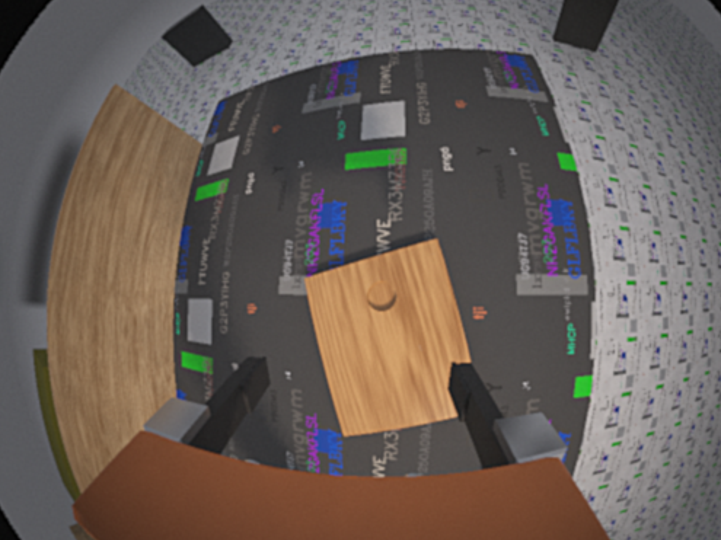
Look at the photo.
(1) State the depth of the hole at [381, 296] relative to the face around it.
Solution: Approximately 8 mm
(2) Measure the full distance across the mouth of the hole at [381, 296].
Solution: Approximately 30 mm
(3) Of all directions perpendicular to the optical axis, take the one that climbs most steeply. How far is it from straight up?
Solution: Approximately 72°
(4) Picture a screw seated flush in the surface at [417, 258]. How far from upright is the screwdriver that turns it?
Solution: Approximately 0°
